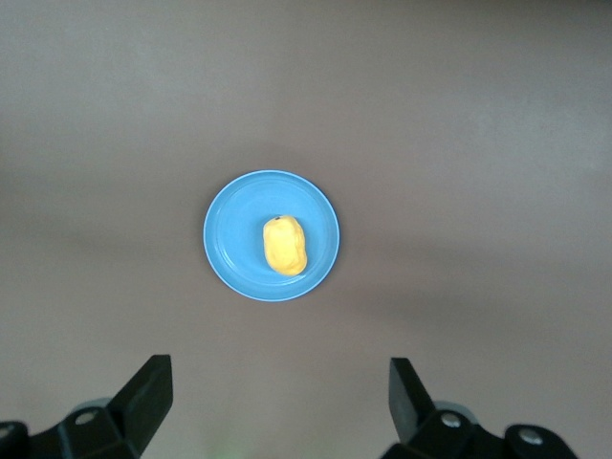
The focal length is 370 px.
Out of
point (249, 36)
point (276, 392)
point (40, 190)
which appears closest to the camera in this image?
point (249, 36)

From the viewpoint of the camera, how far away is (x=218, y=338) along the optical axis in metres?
0.60

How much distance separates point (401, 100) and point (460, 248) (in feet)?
0.79

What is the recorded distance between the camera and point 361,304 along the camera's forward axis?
59.0cm

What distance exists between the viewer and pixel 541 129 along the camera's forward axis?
0.53m

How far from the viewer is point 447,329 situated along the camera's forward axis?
1.963ft

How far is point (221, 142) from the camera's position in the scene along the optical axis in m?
0.54

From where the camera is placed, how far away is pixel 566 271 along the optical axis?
1.889 feet

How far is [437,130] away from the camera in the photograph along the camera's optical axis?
533mm

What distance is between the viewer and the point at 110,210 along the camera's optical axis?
557mm

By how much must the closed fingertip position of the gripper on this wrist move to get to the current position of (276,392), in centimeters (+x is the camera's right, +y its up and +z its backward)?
(-4.3, -21.5, -46.3)

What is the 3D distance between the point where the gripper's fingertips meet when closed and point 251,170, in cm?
41.5

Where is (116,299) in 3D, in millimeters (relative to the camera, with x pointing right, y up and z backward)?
(-308, -110, -589)

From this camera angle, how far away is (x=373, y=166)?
1.784ft

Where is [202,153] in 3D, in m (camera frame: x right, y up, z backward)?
(-0.155, 0.113, -0.539)

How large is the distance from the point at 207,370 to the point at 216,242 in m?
0.23

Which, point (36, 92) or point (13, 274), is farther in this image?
point (13, 274)

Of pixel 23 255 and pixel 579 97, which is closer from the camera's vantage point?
pixel 579 97

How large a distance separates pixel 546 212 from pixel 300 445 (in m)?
0.56

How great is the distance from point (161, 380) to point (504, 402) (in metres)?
0.67

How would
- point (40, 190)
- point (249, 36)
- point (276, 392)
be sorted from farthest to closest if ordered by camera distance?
point (276, 392), point (40, 190), point (249, 36)

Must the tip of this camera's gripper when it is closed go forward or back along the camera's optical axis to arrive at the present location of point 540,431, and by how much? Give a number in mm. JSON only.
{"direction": "back", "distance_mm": 68}

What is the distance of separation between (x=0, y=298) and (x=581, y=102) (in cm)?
93.3

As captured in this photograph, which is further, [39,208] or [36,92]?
[39,208]

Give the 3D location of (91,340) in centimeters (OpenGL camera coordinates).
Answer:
(-35.8, -18.1, -60.5)

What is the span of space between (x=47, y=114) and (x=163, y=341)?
15.13 inches

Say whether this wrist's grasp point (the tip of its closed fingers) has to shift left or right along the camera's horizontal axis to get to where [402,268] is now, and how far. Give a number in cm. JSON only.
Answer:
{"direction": "right", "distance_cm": 15.7}
